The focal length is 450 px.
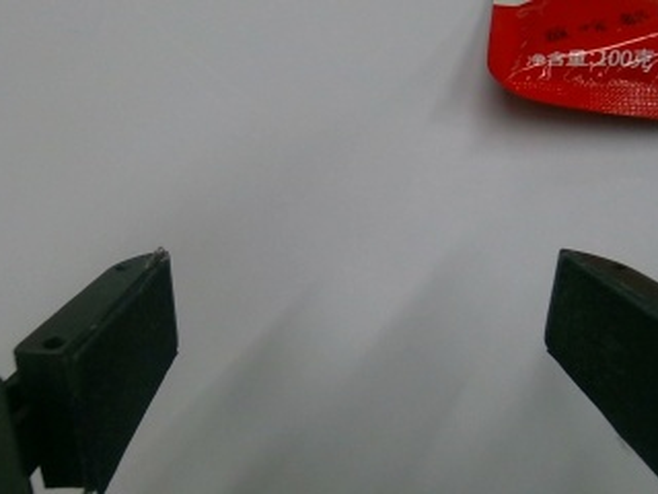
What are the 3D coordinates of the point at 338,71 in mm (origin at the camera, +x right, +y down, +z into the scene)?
(4, -74, 187)

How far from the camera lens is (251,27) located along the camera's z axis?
20.6cm

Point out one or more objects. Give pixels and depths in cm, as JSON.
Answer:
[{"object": "packet", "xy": [617, 56], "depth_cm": 14.9}]

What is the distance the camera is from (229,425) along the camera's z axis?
0.398 ft

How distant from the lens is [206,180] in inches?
6.44

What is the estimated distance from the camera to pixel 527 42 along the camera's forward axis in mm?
161

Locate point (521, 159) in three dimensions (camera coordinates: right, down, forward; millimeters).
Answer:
(67, -31, 158)

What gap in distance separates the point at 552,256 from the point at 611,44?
0.076 m

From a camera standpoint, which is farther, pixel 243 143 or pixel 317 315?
pixel 243 143

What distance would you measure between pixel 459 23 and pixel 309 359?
0.159 meters

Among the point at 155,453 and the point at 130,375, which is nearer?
the point at 130,375

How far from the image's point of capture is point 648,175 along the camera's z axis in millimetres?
150

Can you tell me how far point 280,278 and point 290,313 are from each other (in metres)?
0.012

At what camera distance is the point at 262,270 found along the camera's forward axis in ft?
0.472

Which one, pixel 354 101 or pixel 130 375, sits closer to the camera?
pixel 130 375

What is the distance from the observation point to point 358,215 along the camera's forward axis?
0.497 ft

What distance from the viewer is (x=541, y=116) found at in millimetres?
167

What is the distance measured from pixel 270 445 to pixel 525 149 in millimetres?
129
